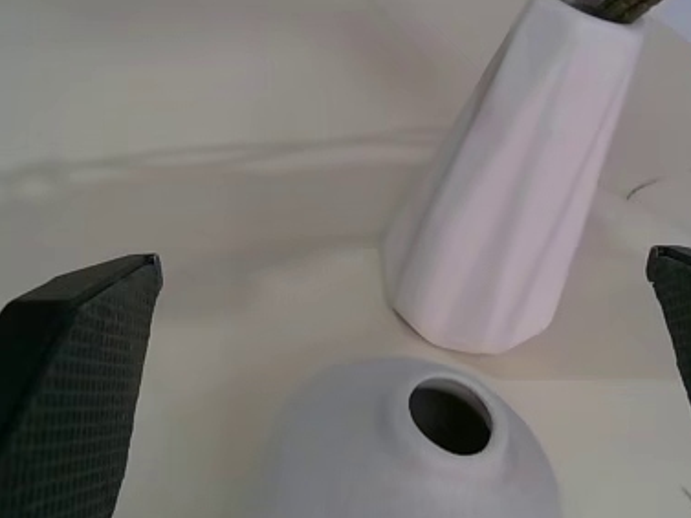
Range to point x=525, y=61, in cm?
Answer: Roughly 24.1 cm from the viewpoint.
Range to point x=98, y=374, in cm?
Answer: Roughly 8.0 cm from the viewpoint.
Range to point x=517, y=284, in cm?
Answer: Roughly 28.8 cm from the viewpoint.
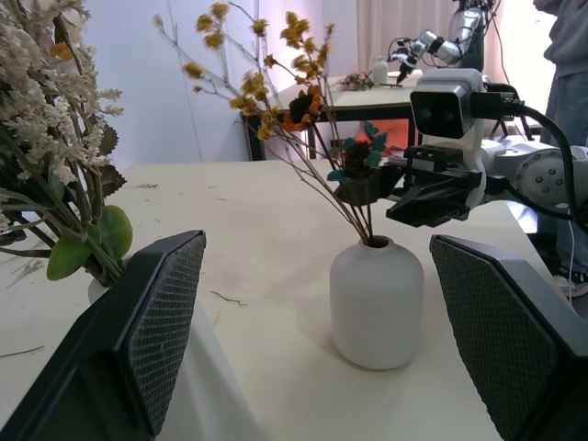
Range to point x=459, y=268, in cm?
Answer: Roughly 9.0 cm from the viewpoint.
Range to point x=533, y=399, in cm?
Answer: Roughly 6.2 cm from the viewpoint.
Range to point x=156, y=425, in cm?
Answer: Roughly 6.9 cm from the viewpoint.
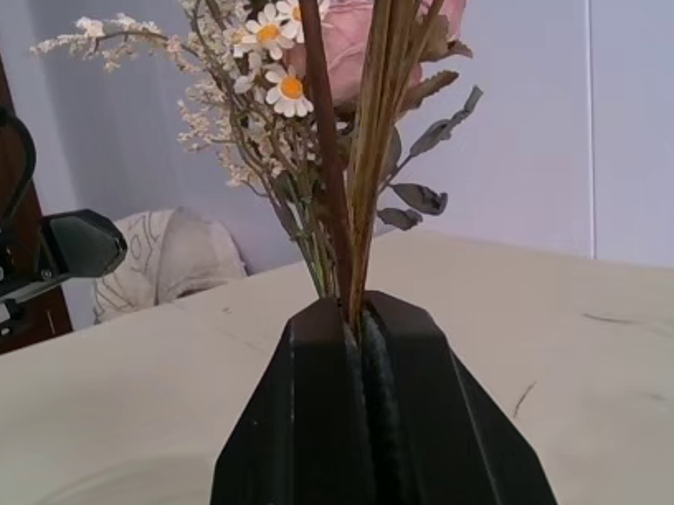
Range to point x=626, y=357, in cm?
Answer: Roughly 47.5 cm from the viewpoint.
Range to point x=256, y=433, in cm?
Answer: Roughly 6.8 cm from the viewpoint.
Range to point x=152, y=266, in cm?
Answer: Roughly 123.9 cm from the viewpoint.
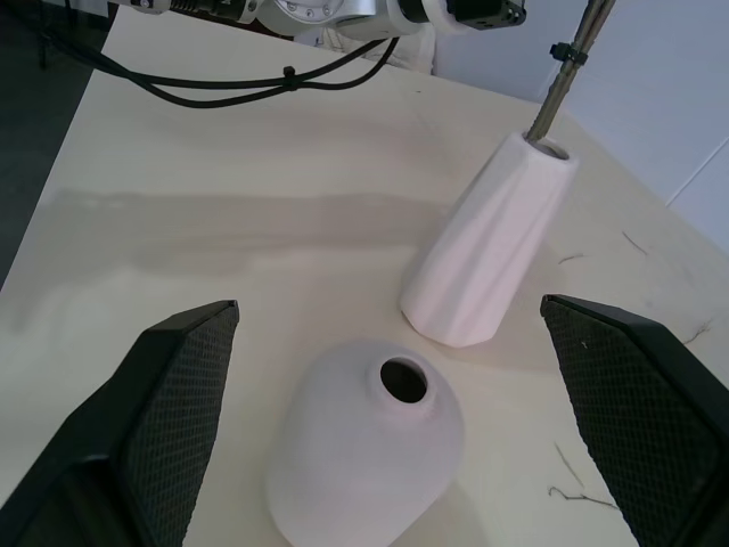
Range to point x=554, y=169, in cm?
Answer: Roughly 23.4 cm from the viewpoint.
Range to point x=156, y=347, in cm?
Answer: Roughly 7.2 cm from the viewpoint.
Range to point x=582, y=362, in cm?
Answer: Roughly 8.7 cm from the viewpoint.
